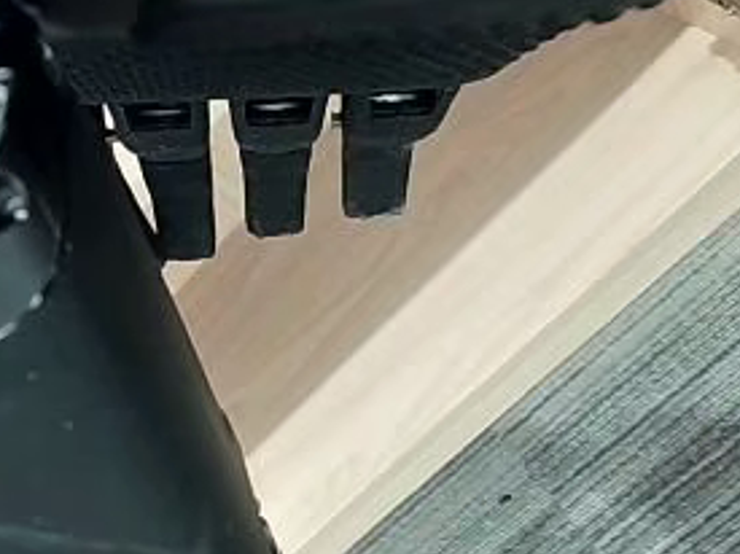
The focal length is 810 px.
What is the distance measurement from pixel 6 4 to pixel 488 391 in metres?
0.618

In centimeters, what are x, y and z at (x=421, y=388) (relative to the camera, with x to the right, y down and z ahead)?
(3.8, 8.9, 67.2)

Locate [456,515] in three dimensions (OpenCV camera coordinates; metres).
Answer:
(0.069, 0.199, 0.707)

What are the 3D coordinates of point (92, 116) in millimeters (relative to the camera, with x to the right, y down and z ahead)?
(-24, -14, 69)

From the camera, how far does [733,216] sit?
0.627 m

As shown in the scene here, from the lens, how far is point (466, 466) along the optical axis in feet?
2.337

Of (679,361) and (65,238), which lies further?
(679,361)

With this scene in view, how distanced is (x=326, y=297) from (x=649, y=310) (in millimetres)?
250

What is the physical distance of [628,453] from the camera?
659 millimetres

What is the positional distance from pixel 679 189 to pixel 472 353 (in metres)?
0.179

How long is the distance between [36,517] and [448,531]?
2.214ft

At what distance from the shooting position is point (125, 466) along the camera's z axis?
67 millimetres

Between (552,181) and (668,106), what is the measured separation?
0.089 meters

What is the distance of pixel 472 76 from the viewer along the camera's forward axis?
0.250ft

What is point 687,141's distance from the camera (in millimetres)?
636

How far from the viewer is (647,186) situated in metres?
0.637

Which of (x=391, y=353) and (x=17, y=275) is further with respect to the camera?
(x=391, y=353)

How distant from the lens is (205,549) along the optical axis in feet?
0.248

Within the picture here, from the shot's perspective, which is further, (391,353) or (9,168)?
(391,353)

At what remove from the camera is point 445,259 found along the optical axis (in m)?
0.688

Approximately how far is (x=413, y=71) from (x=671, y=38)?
2.093ft
